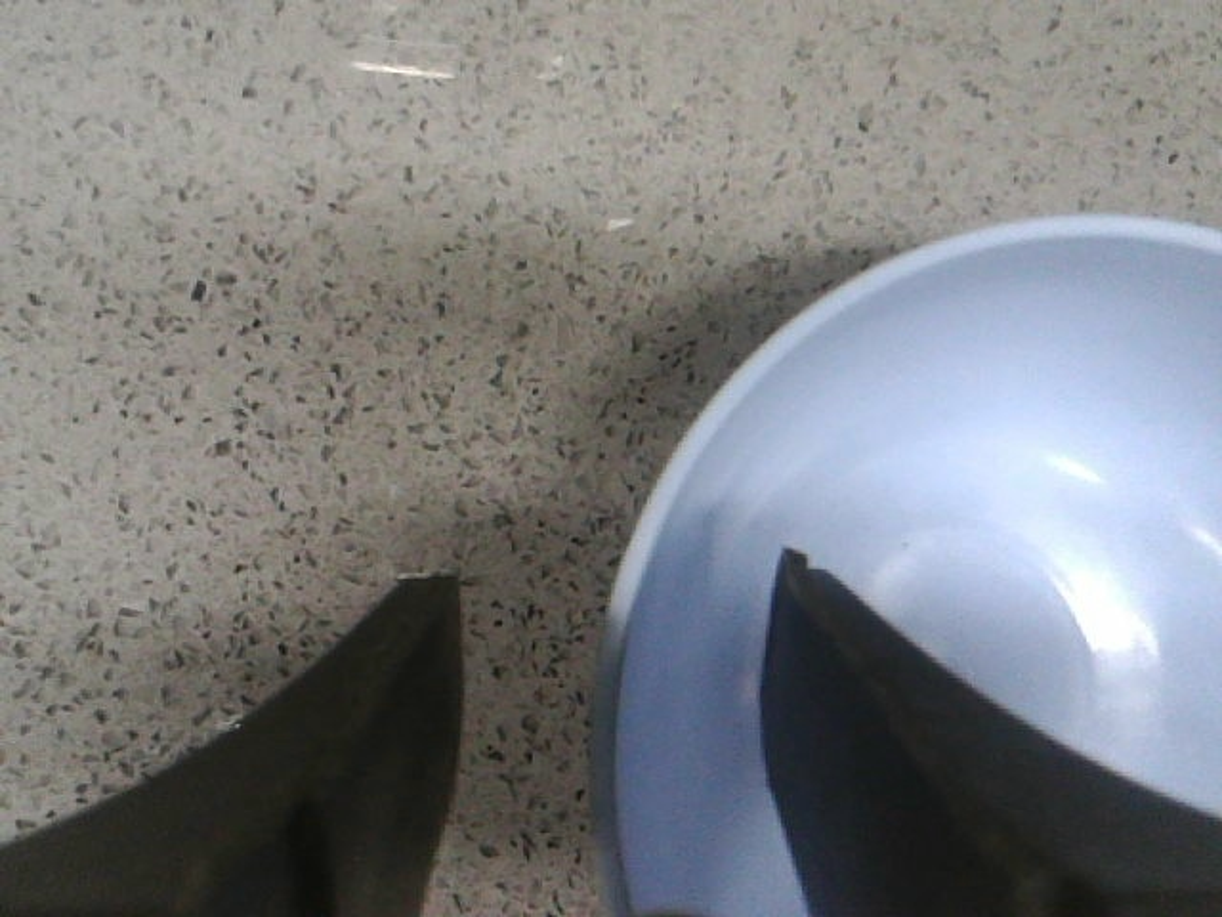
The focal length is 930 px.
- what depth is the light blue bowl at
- Approx. 16.5 cm.
